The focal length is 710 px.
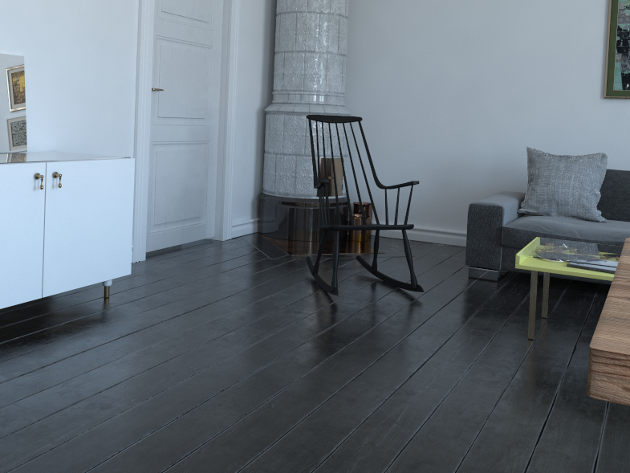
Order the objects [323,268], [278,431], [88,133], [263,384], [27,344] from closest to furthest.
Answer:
[278,431] < [263,384] < [27,344] < [88,133] < [323,268]

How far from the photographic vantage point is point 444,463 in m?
2.16

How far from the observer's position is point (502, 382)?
2822mm

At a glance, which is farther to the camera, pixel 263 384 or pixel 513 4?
pixel 513 4

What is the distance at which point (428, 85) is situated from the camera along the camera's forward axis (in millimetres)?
5724

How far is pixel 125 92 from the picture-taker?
4.32m

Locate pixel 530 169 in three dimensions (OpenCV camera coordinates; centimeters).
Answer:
(150, -47, 495)

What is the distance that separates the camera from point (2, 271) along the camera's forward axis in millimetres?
2992

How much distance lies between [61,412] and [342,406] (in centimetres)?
93

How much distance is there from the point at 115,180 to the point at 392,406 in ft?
6.02

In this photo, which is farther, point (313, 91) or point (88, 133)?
point (313, 91)

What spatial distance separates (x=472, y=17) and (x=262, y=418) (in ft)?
13.6

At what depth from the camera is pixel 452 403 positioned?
8.52 ft

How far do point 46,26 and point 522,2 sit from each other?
11.6ft

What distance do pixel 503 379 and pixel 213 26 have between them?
3473 millimetres

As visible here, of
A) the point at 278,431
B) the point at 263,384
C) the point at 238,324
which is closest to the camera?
the point at 278,431

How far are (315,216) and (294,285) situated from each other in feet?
4.97

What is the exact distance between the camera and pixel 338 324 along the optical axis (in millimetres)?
3469

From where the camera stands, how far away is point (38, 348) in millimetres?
2923

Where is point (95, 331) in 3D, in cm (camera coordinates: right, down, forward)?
(-97, 41, 318)

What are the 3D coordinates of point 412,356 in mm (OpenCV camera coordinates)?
(408, 496, 3060)

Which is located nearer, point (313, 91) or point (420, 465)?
point (420, 465)

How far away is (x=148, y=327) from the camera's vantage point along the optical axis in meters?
3.28
